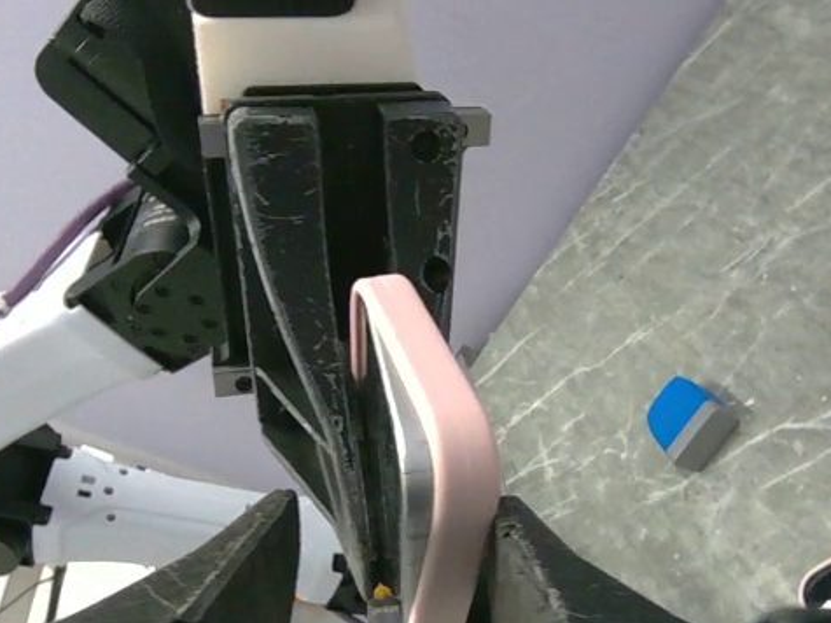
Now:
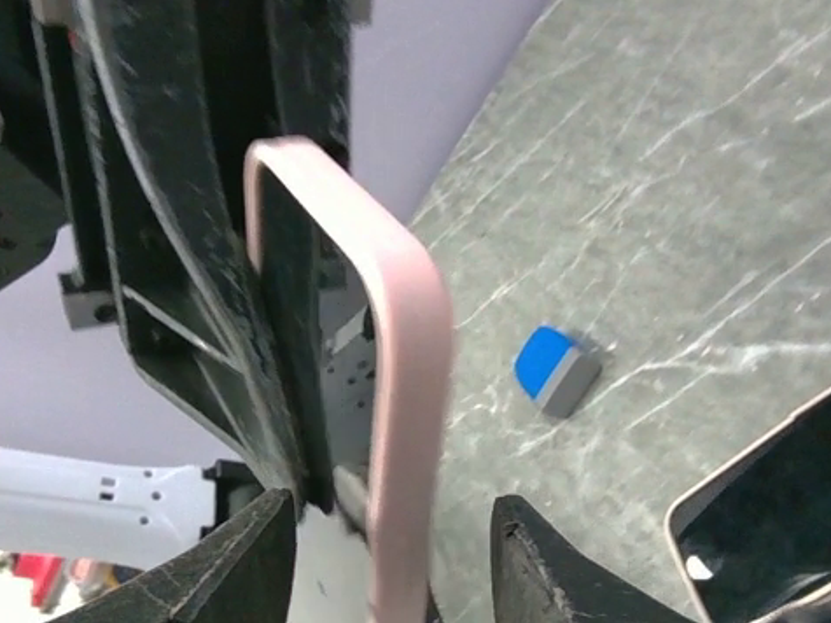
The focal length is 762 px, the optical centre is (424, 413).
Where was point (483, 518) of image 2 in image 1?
[608, 564]
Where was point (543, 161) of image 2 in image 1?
[685, 207]
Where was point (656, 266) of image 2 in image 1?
[802, 323]
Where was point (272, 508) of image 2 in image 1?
on the gripper
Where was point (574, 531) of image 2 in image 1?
[703, 587]
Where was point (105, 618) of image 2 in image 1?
on the gripper
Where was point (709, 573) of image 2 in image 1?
out of view
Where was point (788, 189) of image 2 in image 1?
out of view
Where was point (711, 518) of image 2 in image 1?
out of view
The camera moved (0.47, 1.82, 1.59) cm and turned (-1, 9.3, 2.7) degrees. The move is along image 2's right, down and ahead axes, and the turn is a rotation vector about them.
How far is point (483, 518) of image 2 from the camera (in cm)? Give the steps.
Match in image 1: (608, 564)
Lens distortion: small
Corrected for the turn = (608, 564) rotated by (1, -9.3, -2.7) degrees = (487, 541)
Shift in y = 541 − 518 = 23 px
Pixels from centre = 541 − 413 = 128 px
Depth = (focal length × move down − pixels from centre × move ahead) ÷ shift = (762 × 1.82 − 128 × 1.59) ÷ 23 = (1386.84 − 203.52) ÷ 23 = 1183.32 ÷ 23 = 51.4 cm
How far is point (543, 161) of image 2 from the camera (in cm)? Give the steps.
Match in image 1: (685, 207)
Lens distortion: small
Corrected for the turn = (685, 207) rotated by (1, -9.3, -2.7) degrees = (544, 192)
Shift in y = 192 − 161 = 31 px
Pixels from centre = 192 − 413 = -221 px
Depth = (focal length × move down − pixels from centre × move ahead) ÷ shift = (762 × 1.82 − (-221) × 1.59) ÷ 31 = (1386.84 − (-351.39)) ÷ 31 = 1738.23 ÷ 31 = 56.1 cm
